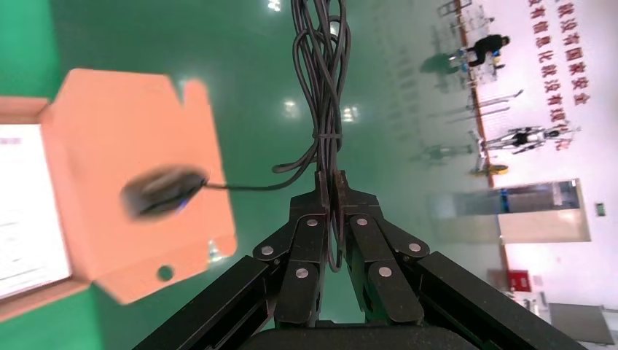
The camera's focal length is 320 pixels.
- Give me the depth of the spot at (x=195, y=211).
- The camera is 0.547 meters from the spot at (x=195, y=211).
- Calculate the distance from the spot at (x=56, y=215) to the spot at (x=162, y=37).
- Just about 0.359 meters.
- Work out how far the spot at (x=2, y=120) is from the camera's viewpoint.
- I'd say 0.393 meters.
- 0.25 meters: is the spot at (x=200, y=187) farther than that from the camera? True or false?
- True.
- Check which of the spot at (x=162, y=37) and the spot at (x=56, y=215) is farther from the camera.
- The spot at (x=162, y=37) is more distant.
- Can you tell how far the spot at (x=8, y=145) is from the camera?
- I'd estimate 0.400 meters.
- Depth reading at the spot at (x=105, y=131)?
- Approximately 0.450 meters.
